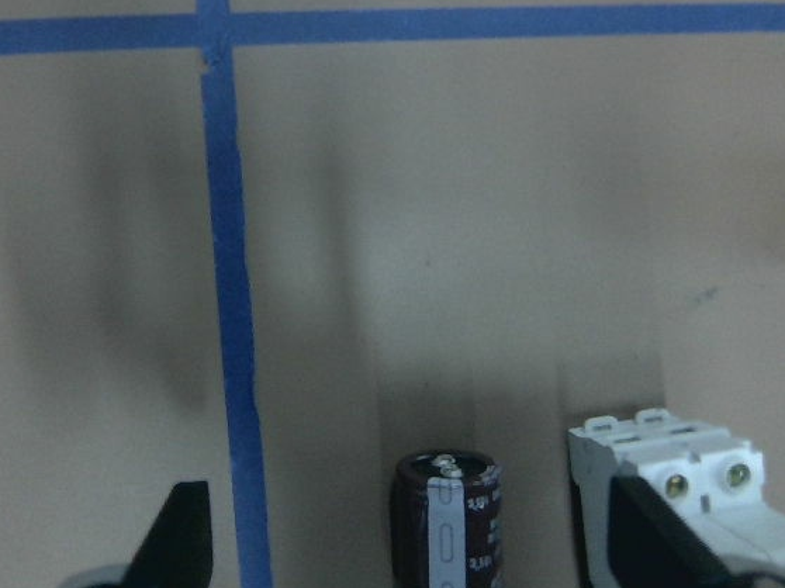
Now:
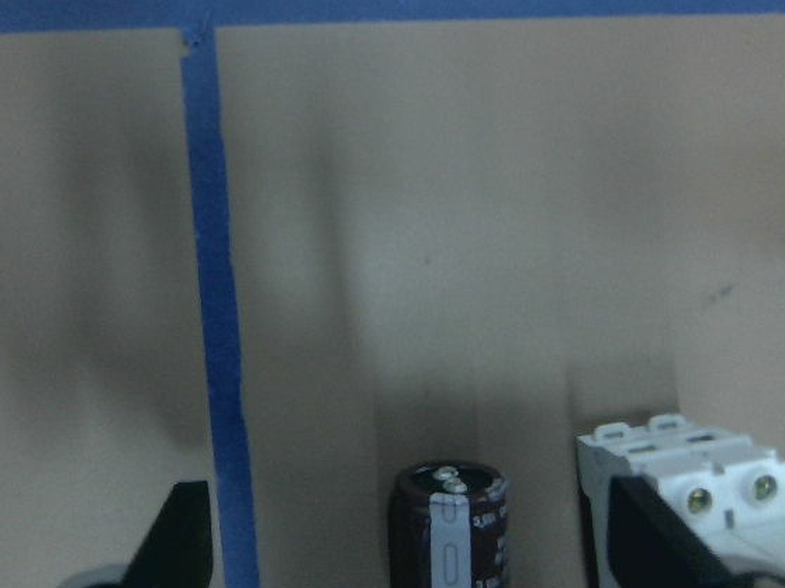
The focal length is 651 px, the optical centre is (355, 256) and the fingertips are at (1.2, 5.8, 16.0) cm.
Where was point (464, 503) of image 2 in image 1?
[459, 486]
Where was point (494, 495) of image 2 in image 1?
[487, 480]
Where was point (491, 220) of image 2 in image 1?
[488, 225]
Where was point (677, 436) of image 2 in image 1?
[661, 429]
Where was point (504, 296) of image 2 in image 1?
[499, 296]
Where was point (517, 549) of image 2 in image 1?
[509, 532]
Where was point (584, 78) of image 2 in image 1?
[577, 92]
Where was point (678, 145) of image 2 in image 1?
[667, 156]
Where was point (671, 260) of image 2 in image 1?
[659, 264]
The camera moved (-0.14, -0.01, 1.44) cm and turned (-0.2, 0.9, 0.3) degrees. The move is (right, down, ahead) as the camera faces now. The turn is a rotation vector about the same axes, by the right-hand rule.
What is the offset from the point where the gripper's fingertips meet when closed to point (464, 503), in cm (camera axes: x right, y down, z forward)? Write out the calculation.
Same point in image 1: (459, 486)
Lens distortion: small
With the camera's turn undone = (459, 486) rotated by (0.2, -0.9, -0.3) degrees = (450, 482)
Parallax in y = 482 − 503 = -21 px
Pixels from centre = 482 − 256 = 226 px
Depth = (focal length × move down − pixels from centre × move ahead) ÷ parallax = (651 × (-0.01) − 226 × 1.44) ÷ (-21) = (-6.51 − 325.44) ÷ (-21) = -331.95 ÷ (-21) = 15.8 cm
Right of the camera = (x − centre x) × depth ÷ focal length = (464 − 355) × 15.8 ÷ 651 = 2.6 cm
Down from the camera = (y − centre y) × depth ÷ focal length = (503 − 256) × 15.8 ÷ 651 = 6.0 cm
From the fingertips = (right, down, depth) − fingertips = (2.6, 6.0, 15.8) − (1.2, 5.8, 16.0) = (1.4, 0.2, -0.2) cm
Would the fingertips close on that exact spot? yes
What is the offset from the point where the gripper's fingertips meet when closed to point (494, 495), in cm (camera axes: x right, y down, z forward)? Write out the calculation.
Same point in image 1: (487, 480)
Lens distortion: small
With the camera's turn undone = (487, 480) rotated by (0.2, -0.9, -0.3) degrees = (477, 476)
Parallax in y = 476 − 495 = -19 px
Pixels from centre = 476 − 256 = 220 px
Depth = (focal length × move down − pixels from centre × move ahead) ÷ parallax = (651 × (-0.01) − 220 × 1.44) ÷ (-19) = (-6.51 − 316.8) ÷ (-19) = -323.31 ÷ (-19) = 17.0 cm
Right of the camera = (x − centre x) × depth ÷ focal length = (494 − 355) × 17.0 ÷ 651 = 3.6 cm
Down from the camera = (y − centre y) × depth ÷ focal length = (495 − 256) × 17.0 ÷ 651 = 6.2 cm
From the fingertips = (right, down, depth) − fingertips = (3.6, 6.2, 17.0) − (1.2, 5.8, 16.0) = (2.4, 0.4, 1.0) cm
Would the fingertips close on that exact spot? maybe
